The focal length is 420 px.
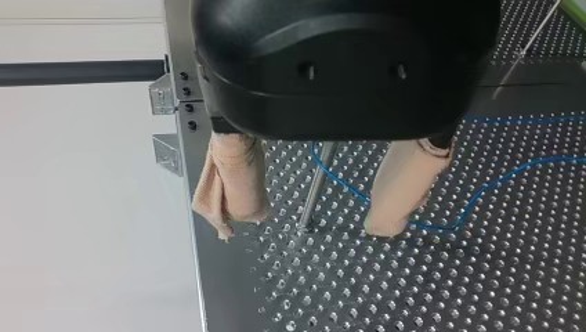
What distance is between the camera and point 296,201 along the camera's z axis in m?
0.462

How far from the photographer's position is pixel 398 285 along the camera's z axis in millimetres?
421

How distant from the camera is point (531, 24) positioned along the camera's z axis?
800mm

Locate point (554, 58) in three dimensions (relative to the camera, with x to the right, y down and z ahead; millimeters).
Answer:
(451, -211, 739)

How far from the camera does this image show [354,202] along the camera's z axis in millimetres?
474

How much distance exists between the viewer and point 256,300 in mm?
387

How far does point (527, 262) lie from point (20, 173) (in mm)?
662

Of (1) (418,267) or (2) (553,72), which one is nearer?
(1) (418,267)

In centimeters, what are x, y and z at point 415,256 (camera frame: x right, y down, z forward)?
(12.4, 8.2, 44.3)

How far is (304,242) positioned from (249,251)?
0.189 ft

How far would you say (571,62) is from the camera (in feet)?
2.424

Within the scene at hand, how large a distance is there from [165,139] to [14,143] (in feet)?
0.907

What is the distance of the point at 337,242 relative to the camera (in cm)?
43.8

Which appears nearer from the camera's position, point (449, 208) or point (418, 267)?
point (418, 267)

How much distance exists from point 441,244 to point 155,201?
0.386 meters

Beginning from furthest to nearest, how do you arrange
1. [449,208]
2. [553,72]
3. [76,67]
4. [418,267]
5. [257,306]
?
[553,72] > [76,67] > [449,208] > [418,267] > [257,306]

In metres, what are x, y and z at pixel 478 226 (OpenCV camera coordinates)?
(0.207, 0.054, 0.482)

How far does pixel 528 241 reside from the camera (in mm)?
482

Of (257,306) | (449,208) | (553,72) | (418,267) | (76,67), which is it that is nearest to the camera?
(257,306)

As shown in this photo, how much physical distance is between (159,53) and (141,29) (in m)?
0.068

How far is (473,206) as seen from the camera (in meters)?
0.498

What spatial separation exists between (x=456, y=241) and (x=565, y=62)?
0.484m

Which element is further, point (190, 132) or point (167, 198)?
point (167, 198)
